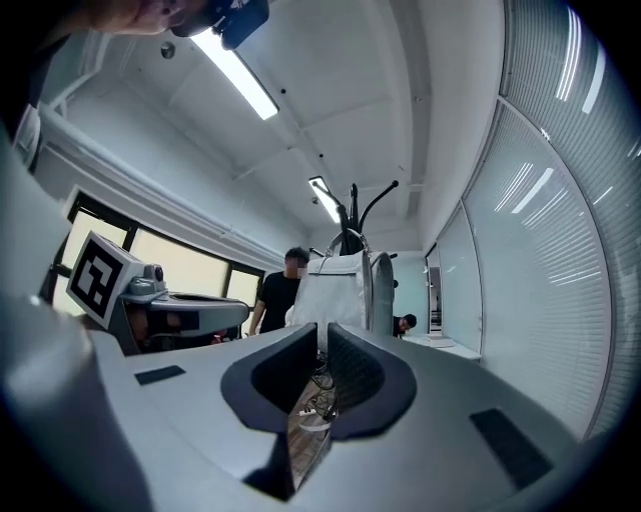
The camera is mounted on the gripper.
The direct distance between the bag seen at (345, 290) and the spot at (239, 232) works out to 2.3 m.
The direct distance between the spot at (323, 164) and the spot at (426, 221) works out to 2.3 m.
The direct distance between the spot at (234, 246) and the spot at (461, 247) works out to 3.3 m.
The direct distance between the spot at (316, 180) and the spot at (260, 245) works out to 1.5 m.
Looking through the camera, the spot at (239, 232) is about 2.2 m away.
